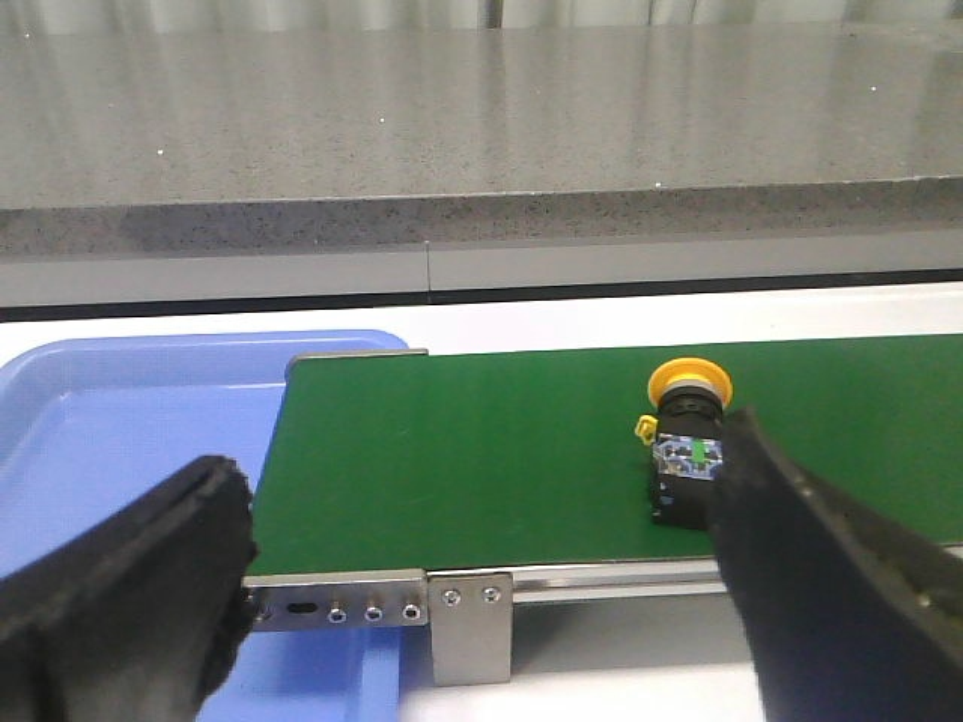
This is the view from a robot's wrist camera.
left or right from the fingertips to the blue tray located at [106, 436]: Left.
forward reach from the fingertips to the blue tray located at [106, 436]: 30.3cm.
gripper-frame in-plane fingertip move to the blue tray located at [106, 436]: Left 22.0cm and down 14.4cm.
